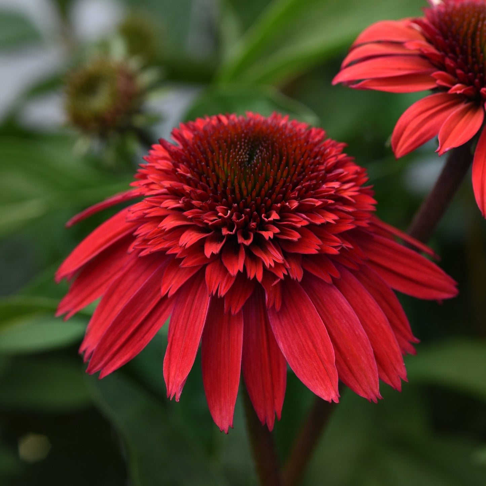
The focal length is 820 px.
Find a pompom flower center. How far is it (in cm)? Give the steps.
Position in the image: (250, 195)
Edges: (135, 206), (371, 195)
Size in the image = sqrt((371 - 135)^2 + (206 - 195)^2) = 236 px
Real size: about 5.2 cm
Depth = focal length * real size / size in the image = 820 * 5.2 / 236 = 18.1 cm
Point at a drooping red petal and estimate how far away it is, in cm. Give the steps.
Position in the image: (263, 361)
Edges: (255, 289), (271, 428)
Size in the image = sqrt((271 - 255)^2 + (428 - 289)^2) = 140 px
Real size: about 2.9 cm
Depth = focal length * real size / size in the image = 820 * 2.9 / 140 = 17.0 cm
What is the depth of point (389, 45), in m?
0.194
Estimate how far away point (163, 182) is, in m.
0.182
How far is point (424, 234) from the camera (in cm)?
19.6
